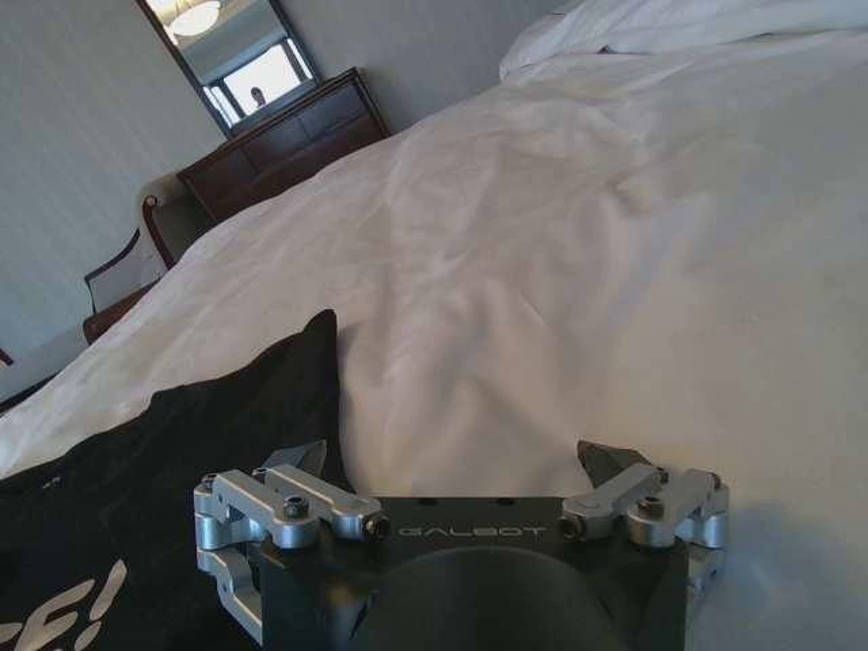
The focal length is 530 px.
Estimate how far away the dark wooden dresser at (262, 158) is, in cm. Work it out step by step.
True size ≈ 113.6 cm
Edges: (195, 195), (372, 100)
Size in pixels = √((372 - 195)² + (195 - 100)²) = 201 px
Distance = focal length · true size / size in pixels = 530 · 113.6 / 201 = 299.5 cm
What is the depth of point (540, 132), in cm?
60.7
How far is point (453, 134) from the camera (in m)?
0.810
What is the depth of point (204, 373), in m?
0.481
